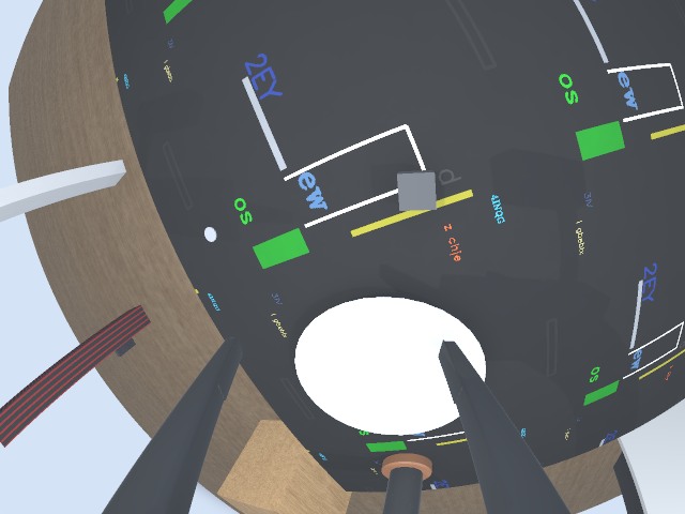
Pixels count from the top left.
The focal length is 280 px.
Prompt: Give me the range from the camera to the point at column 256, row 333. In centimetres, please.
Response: ~36.0 centimetres

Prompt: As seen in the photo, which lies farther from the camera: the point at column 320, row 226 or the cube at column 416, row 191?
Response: the point at column 320, row 226

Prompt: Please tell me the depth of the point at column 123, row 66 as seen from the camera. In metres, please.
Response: ~0.265 metres

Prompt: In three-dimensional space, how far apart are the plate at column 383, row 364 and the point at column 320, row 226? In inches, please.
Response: ~7.1 inches

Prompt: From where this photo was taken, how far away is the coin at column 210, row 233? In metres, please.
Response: ~0.318 metres

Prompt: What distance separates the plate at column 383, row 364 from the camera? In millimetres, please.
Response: ~321 millimetres

